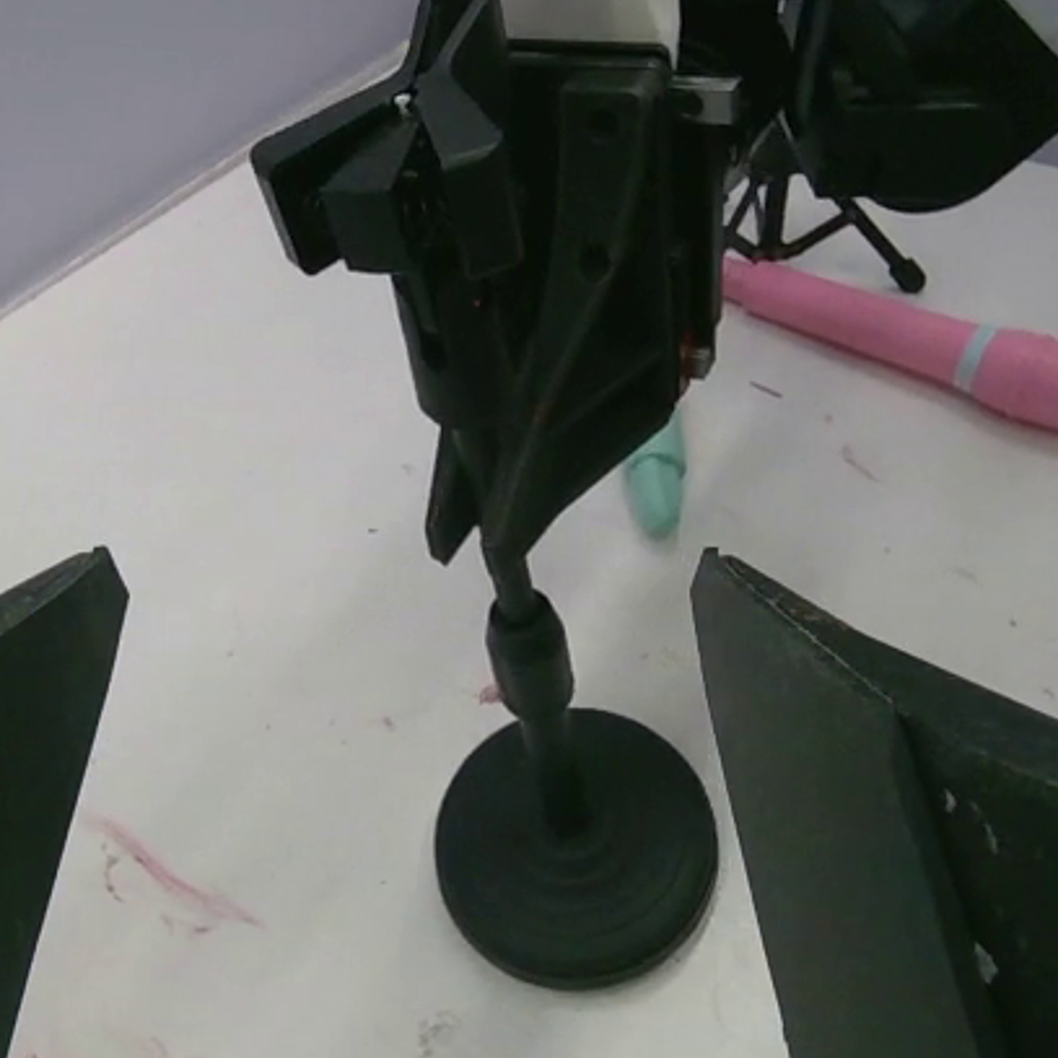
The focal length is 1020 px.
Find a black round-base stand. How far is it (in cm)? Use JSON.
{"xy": [576, 831], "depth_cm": 39.0}
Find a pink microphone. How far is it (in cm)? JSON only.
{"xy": [1038, 379], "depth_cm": 51.2}
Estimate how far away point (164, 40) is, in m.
0.77
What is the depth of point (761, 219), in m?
0.62
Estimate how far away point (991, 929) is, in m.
0.07
